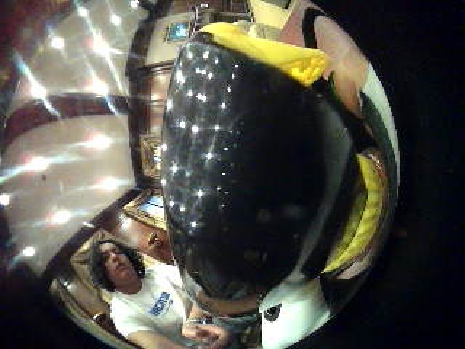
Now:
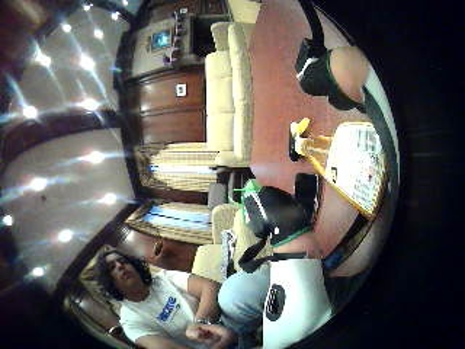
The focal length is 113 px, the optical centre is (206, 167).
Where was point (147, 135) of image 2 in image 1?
[154, 125]
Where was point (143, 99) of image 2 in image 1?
[154, 88]
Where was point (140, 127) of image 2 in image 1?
[148, 116]
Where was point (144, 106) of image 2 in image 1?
[155, 96]
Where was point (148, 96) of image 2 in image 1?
[160, 86]
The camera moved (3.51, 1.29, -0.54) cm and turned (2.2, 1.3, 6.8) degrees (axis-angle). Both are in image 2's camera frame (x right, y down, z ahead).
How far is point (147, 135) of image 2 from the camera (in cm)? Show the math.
In image 1: (154, 125)
Lens distortion: too large to triangulate
Depth ≈ 335.8 cm
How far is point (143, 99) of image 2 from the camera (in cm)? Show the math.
In image 1: (154, 88)
Lens distortion: too large to triangulate
Depth ≈ 288.3 cm
